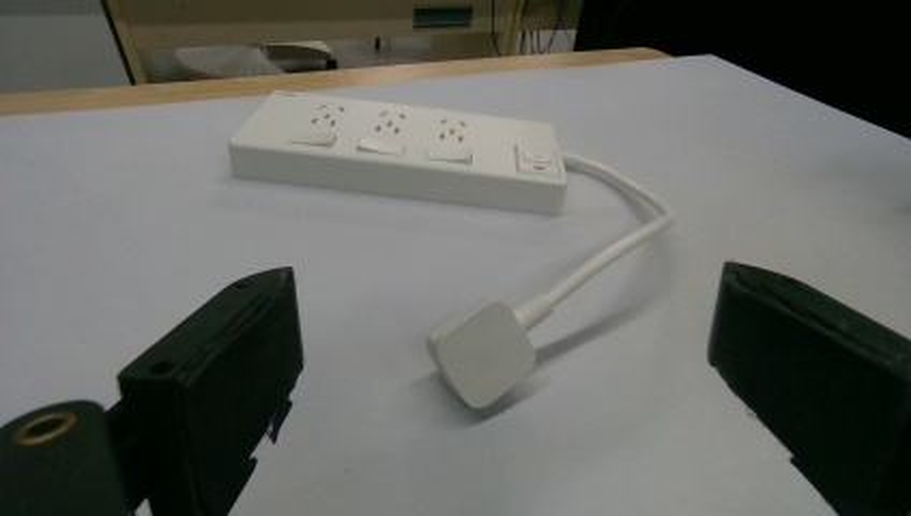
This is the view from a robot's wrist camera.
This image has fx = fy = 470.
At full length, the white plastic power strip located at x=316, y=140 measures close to 0.211 m.
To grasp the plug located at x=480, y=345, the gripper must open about 0.038 m.
